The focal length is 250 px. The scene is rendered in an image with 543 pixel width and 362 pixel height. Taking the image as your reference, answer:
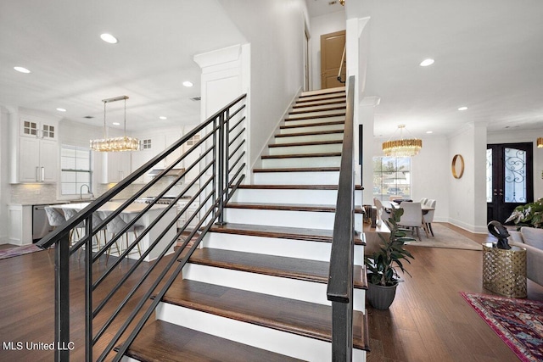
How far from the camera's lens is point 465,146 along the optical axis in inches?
288

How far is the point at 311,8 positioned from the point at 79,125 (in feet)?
22.8

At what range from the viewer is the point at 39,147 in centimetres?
557

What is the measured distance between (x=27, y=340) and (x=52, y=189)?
5213mm

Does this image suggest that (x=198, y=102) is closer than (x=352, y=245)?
No

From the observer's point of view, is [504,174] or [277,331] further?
[504,174]

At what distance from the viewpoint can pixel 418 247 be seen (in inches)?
205

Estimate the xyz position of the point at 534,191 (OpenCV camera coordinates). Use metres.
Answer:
(7.62, 0.29, 7.28)

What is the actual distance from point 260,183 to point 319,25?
6352 mm

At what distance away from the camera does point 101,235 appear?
487 centimetres

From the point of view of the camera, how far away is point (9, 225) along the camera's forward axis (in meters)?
5.28

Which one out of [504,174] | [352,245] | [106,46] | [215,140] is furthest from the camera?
[504,174]

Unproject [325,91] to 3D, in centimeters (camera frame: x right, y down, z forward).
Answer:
(110, -184, 514)

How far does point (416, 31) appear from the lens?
9.69ft

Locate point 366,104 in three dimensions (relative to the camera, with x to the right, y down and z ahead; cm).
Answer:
(194, -155, 511)

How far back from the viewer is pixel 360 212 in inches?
78.4

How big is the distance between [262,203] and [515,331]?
2.59 meters

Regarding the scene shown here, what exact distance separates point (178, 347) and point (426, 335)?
2120mm

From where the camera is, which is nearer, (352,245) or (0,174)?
(352,245)

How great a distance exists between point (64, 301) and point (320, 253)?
144 centimetres

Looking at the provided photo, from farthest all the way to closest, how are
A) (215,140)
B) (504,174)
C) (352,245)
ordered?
(504,174), (215,140), (352,245)

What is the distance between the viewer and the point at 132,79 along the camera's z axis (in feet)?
12.7

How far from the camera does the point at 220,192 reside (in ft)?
7.70
